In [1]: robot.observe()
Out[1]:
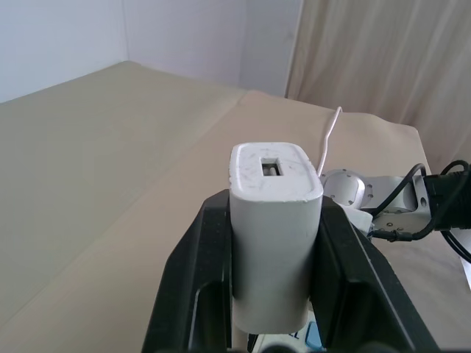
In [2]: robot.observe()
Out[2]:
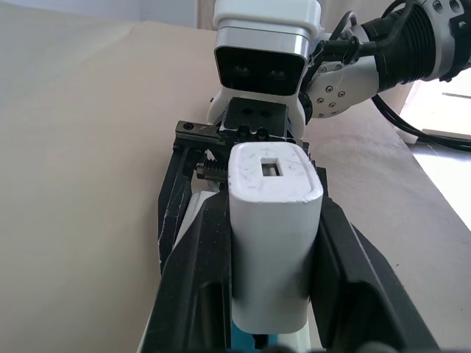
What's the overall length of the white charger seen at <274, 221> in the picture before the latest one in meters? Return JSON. {"estimate_m": 0.055}
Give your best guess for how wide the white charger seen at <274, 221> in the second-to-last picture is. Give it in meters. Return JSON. {"estimate_m": 0.020}
